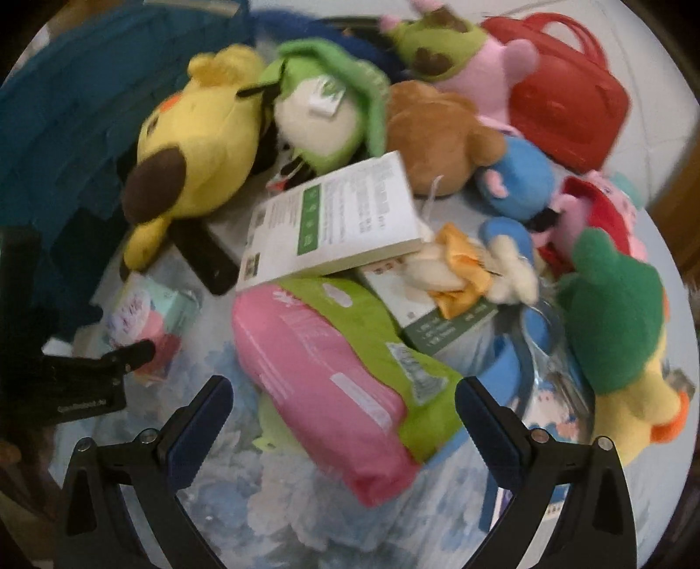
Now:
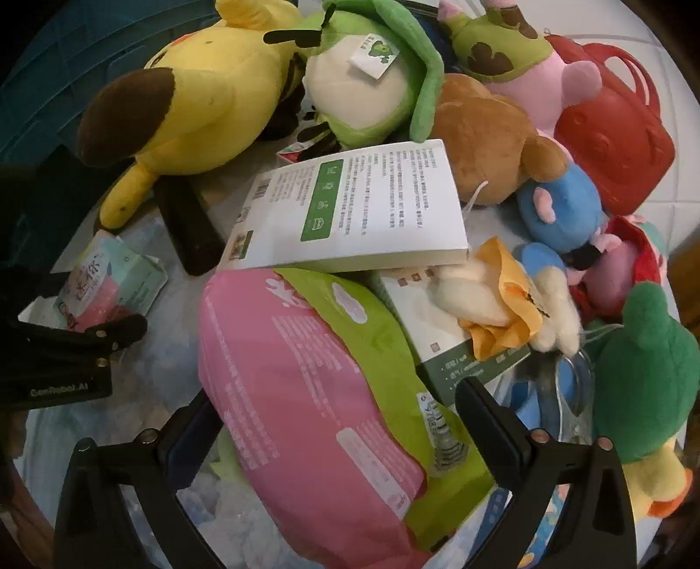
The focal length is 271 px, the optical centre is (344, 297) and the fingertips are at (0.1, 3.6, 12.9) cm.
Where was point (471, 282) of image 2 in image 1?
[429, 261]
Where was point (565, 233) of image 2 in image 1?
[520, 203]
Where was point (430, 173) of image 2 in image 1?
[388, 183]
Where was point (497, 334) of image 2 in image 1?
[458, 297]
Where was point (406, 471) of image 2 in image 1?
[386, 397]
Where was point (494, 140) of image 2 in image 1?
[439, 140]
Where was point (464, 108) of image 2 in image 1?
[412, 117]
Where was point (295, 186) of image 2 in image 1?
[286, 212]
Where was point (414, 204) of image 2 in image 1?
[378, 211]
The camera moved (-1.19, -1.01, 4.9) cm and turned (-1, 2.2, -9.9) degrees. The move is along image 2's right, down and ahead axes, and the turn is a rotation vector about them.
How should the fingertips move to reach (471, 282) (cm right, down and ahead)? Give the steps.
Match in image 1: (429, 261)
Lens distortion: too large to triangulate
Depth: about 12.8 cm
Right of the camera: about 6.5 cm
Down from the camera: about -0.8 cm
From the fingertips = (right, down, depth) - fingertips = (6.5, -0.8, 12.8) - (0.1, 3.6, 12.9) = (6.4, -4.4, -0.1) cm
Is that point where the fingertips would close? no
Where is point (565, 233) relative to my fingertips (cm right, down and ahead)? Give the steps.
Match in image 1: (520, 203)
Lens distortion: too large to triangulate
Depth: about 17.2 cm
Right of the camera: about 19.2 cm
Down from the camera: about -5.6 cm
From the fingertips = (right, down, depth) - fingertips = (19.2, -5.6, 17.2) - (0.1, 3.6, 12.9) = (19.1, -9.2, 4.3) cm
Is that point where the fingertips would close? no
